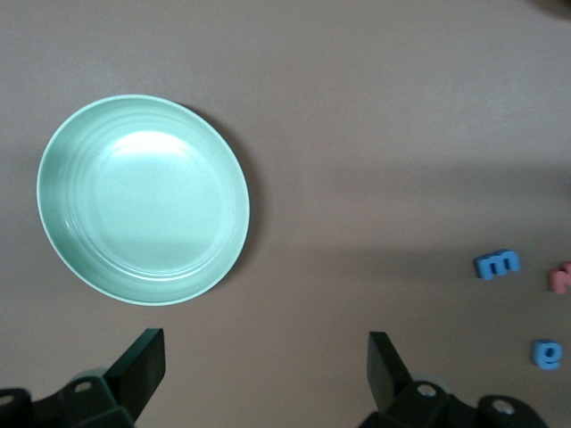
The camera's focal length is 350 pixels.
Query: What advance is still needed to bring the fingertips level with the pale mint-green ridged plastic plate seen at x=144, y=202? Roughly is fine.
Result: 7 inches along the approach axis.
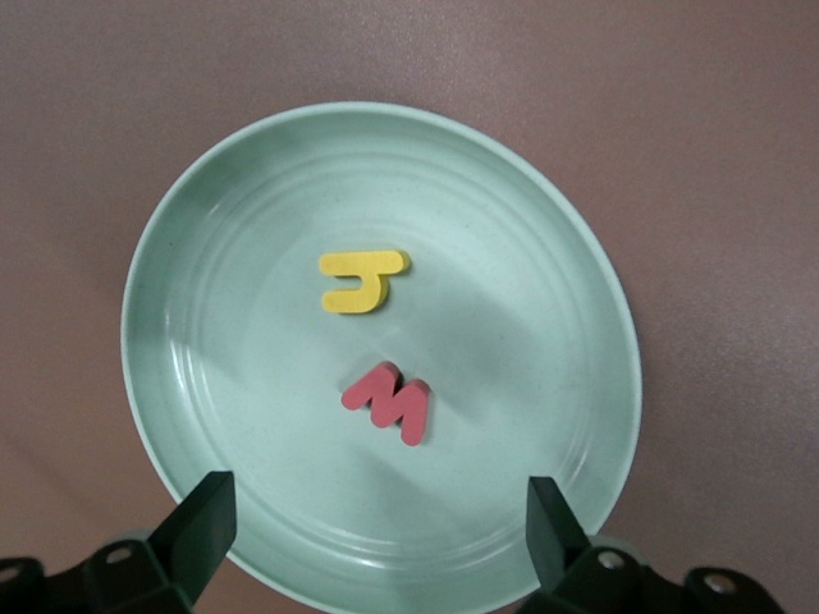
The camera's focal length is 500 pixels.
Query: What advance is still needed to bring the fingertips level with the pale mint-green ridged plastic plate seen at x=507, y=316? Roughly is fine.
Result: 1 inch along the approach axis.
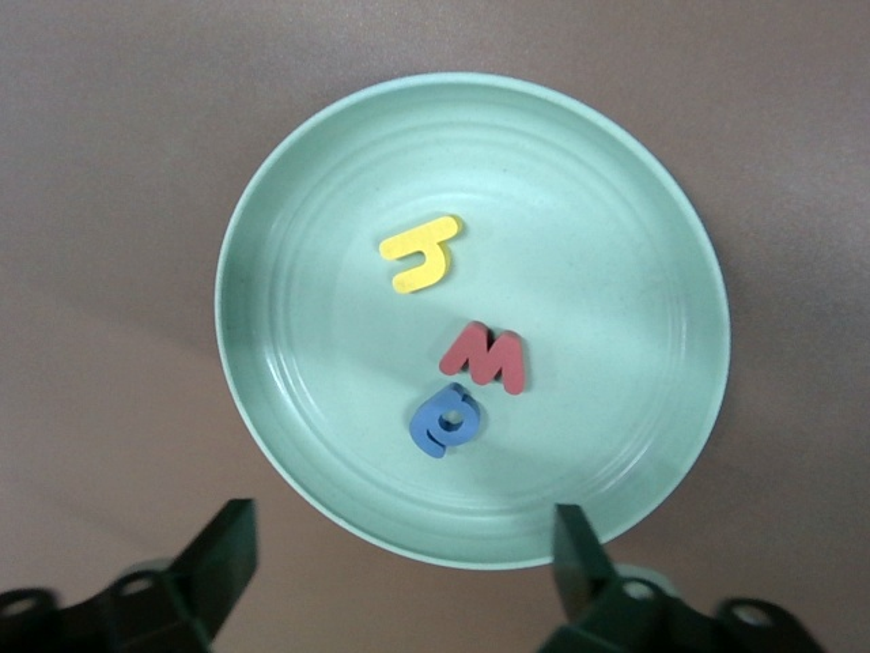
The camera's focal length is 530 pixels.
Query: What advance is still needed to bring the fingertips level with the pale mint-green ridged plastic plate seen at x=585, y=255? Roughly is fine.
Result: 2 inches along the approach axis.
